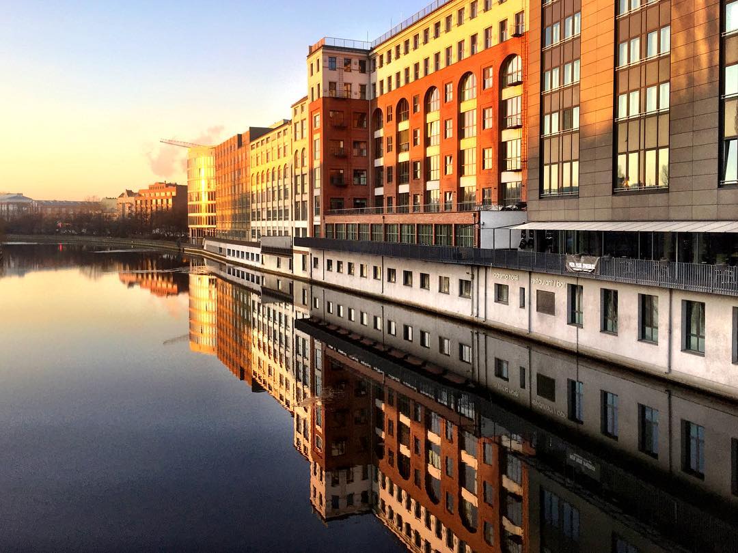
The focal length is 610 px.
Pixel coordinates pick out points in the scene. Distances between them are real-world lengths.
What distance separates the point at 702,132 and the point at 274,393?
21288 millimetres

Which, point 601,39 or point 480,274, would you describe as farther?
point 480,274

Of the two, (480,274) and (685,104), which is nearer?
(685,104)

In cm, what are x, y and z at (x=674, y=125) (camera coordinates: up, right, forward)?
(673, 1359, 2731)

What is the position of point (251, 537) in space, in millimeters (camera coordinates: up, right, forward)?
(-5932, -2660, 13945)

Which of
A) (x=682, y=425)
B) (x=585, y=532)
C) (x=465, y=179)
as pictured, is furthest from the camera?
(x=465, y=179)

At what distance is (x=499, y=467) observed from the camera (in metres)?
17.6

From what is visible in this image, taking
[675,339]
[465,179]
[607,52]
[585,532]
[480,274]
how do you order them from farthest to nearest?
1. [465,179]
2. [480,274]
3. [607,52]
4. [675,339]
5. [585,532]

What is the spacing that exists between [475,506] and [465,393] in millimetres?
8993

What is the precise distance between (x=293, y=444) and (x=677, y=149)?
824 inches

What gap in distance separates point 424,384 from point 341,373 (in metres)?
4.22

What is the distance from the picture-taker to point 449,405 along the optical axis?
2353 centimetres

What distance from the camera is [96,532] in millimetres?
14117

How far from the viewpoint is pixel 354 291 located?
2249 inches

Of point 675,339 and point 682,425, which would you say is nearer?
point 682,425

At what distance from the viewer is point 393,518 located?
1576 centimetres

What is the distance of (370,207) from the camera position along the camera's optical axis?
6288cm

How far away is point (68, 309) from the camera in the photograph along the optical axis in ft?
163

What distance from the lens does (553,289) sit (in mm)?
31906

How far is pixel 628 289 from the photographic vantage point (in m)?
27.0

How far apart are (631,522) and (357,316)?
3130 cm

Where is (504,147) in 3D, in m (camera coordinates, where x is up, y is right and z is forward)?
(9.79, 10.25, 46.44)

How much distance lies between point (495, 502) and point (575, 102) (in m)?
25.1
